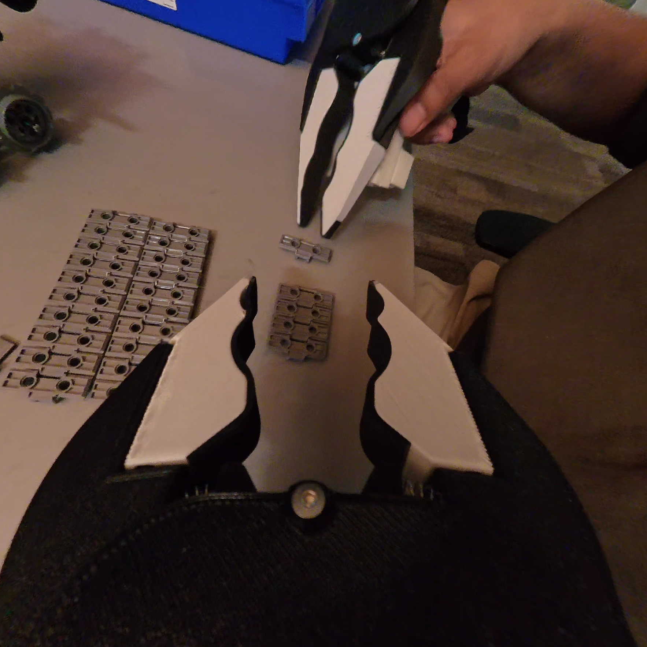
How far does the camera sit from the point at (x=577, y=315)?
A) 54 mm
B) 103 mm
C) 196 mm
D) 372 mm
C) 196 mm
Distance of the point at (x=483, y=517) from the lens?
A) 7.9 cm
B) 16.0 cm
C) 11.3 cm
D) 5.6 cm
D) 5.6 cm
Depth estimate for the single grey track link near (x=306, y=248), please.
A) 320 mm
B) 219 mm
B) 219 mm
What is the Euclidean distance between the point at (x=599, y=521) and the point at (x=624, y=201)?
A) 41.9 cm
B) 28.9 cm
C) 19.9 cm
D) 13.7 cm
C) 19.9 cm
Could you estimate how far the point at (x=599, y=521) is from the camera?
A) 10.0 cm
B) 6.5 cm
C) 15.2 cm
C) 15.2 cm
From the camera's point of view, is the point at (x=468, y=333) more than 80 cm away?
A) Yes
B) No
B) No
